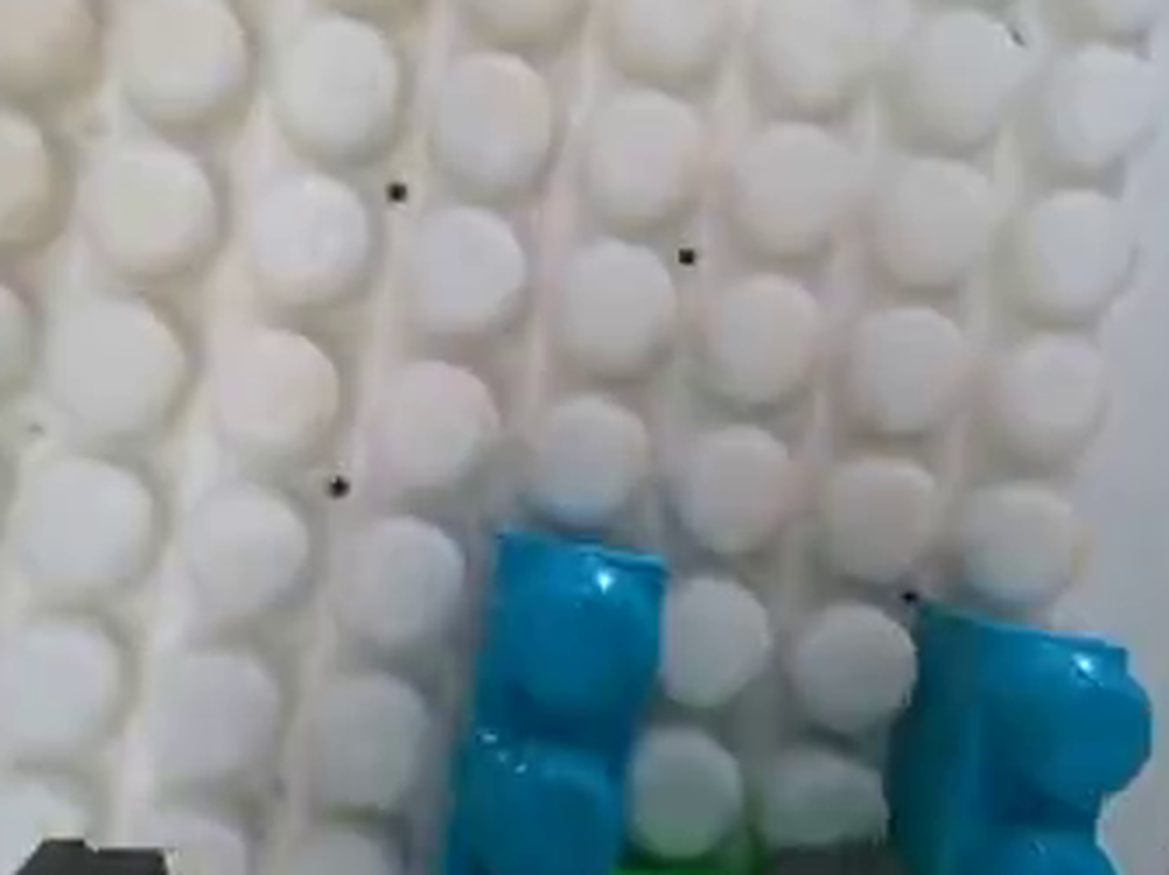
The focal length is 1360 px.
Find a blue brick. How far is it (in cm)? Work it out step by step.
Position in the image: (1023, 733)
Endpoints: (891, 805), (1097, 844)
Apparent size = √((1097 - 891)² + (844 - 805)²) = 210 px
Physical size ≈ 4.2 cm
Depth = focal length × physical size / apparent size = 1360 × 4.2 / 210 = 27.2 cm
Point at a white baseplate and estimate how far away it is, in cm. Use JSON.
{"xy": [442, 148], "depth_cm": 26.9}
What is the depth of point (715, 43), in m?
0.277
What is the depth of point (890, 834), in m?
0.278
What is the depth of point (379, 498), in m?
0.273
